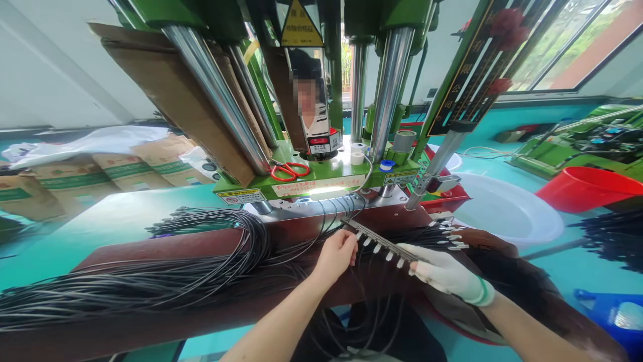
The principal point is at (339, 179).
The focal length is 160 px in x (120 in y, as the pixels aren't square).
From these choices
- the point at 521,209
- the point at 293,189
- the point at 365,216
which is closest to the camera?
the point at 293,189

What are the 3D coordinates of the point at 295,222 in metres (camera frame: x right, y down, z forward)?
(-0.116, 0.154, 0.420)

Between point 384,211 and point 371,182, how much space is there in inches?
5.33

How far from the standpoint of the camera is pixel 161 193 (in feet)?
1.95

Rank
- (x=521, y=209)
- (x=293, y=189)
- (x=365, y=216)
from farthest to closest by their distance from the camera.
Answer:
(x=521, y=209), (x=365, y=216), (x=293, y=189)

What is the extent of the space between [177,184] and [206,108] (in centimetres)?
178.2

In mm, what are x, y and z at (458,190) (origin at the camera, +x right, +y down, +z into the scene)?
(414, 54, 546)

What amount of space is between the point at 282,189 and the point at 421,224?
0.35 metres

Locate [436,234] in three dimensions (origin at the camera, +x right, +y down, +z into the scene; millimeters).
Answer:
(223, 170, 360)

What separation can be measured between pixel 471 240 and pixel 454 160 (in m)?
0.79

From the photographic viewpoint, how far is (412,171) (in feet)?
1.21

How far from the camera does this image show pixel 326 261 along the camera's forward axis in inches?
9.90

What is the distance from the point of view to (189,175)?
1387mm

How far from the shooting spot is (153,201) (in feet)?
1.93

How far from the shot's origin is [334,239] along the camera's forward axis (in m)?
0.28

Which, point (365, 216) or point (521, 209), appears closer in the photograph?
point (365, 216)

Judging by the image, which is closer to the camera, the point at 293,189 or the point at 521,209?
the point at 293,189

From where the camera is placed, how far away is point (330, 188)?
364 mm

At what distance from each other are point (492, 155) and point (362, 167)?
265.6cm

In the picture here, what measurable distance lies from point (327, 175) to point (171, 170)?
1714mm

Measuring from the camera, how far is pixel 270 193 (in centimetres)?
33.9

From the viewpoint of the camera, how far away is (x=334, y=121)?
1.140ft
